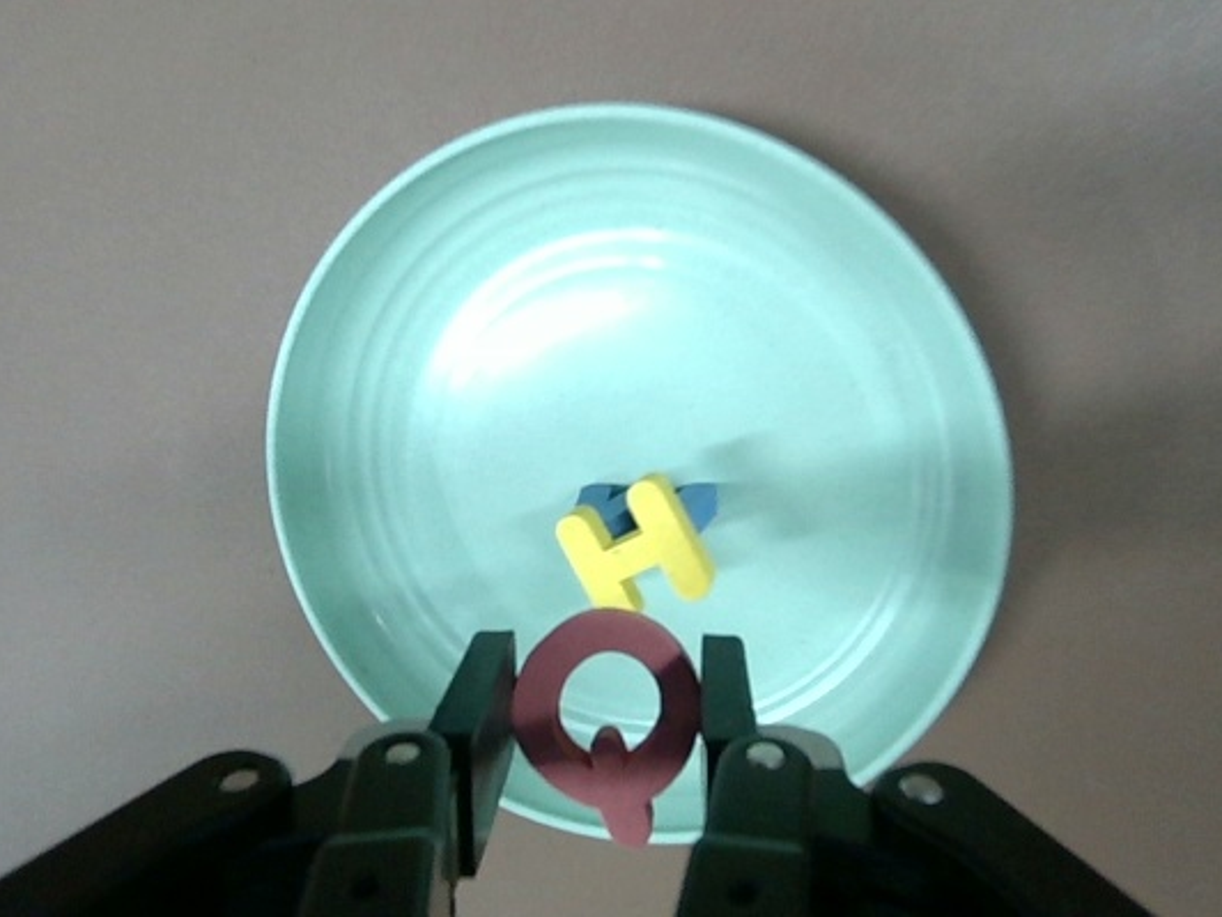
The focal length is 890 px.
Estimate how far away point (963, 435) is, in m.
0.217
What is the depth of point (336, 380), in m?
0.256
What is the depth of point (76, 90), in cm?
27.5
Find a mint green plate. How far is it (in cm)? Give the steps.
Location: (596, 295)
Opposite edges: (273, 378), (1008, 477)
Size in the image = sqrt((1008 - 273)**2 + (477 - 378)**2) = 742 px
Actual size ~ 19.3 cm
Distance = focal length * actual size / size in the image = 890 * 19.3 / 742 = 23.1 cm
